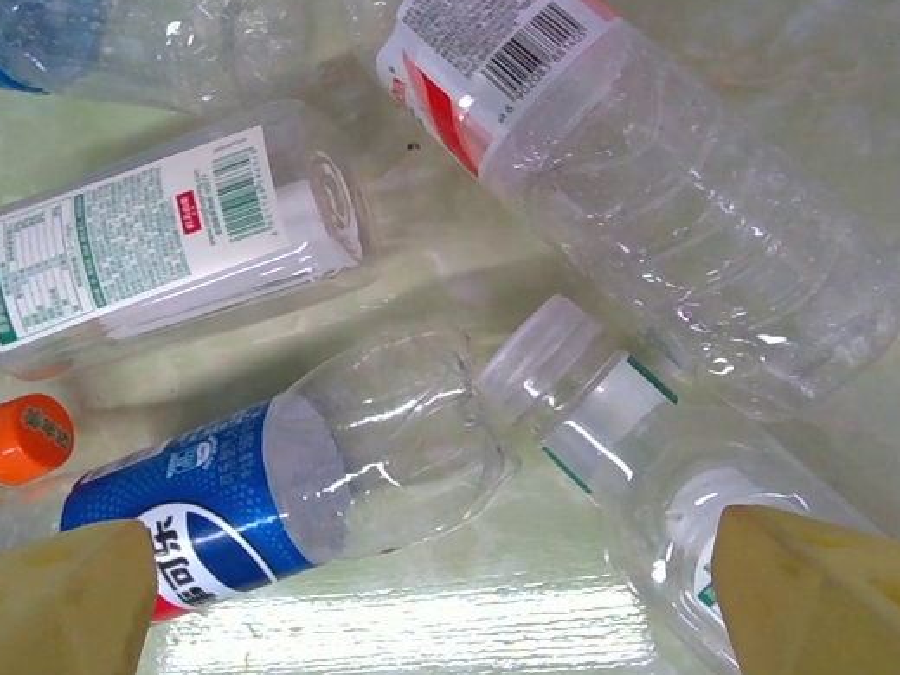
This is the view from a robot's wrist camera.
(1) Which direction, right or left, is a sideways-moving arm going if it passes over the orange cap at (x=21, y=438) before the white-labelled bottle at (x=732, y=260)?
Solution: Right.
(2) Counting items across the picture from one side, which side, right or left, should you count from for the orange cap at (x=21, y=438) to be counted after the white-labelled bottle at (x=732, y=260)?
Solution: Right.
